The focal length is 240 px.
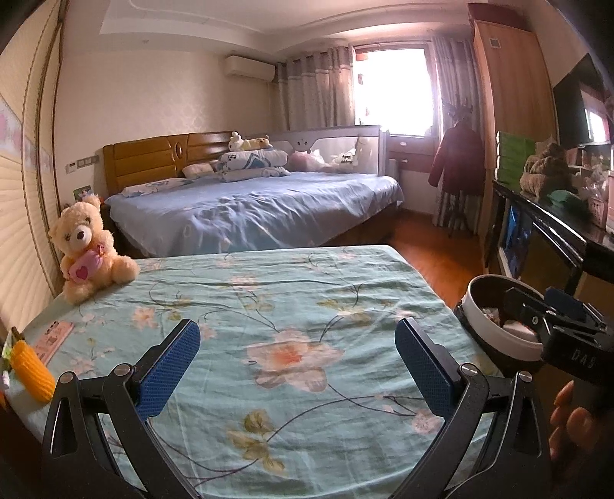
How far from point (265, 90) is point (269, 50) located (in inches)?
28.59

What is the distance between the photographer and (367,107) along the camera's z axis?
99.21 inches

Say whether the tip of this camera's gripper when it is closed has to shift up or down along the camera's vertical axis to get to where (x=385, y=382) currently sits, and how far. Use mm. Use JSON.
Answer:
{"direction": "down", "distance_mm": 104}

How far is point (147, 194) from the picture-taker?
1.71m

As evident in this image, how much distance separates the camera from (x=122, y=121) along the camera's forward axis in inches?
67.20

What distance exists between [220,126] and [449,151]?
2677mm

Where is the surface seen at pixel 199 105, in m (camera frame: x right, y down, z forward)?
(-1.196, -1.819, 2.357)

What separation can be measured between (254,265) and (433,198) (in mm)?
2560

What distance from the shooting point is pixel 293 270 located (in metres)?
0.46

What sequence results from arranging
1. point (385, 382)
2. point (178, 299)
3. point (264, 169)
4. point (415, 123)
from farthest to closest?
point (415, 123) > point (264, 169) > point (178, 299) > point (385, 382)

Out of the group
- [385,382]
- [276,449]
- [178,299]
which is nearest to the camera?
[276,449]

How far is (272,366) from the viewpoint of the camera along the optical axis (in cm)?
24.7

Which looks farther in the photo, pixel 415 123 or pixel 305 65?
pixel 305 65

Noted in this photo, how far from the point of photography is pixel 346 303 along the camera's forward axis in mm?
357

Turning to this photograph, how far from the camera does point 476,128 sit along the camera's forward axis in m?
1.62

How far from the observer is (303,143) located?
2.33 meters

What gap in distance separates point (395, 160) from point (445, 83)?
1124 millimetres

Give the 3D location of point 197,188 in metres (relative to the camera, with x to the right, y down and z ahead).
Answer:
(-0.749, -0.487, 1.647)

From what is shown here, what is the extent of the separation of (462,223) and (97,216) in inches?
108.78

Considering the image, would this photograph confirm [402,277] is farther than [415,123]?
No

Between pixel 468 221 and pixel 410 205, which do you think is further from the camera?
pixel 410 205

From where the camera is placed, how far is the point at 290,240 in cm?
83.6

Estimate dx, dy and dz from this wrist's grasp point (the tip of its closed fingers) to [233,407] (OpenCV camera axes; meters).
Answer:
(-0.062, 0.120, 0.063)

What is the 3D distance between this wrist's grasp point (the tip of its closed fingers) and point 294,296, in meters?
0.25

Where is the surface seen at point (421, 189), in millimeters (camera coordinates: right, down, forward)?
(1447, -724, 2403)

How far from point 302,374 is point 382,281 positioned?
9.22 inches

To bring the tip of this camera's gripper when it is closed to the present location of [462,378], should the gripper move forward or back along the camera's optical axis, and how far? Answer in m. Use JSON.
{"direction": "back", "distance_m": 0.072}
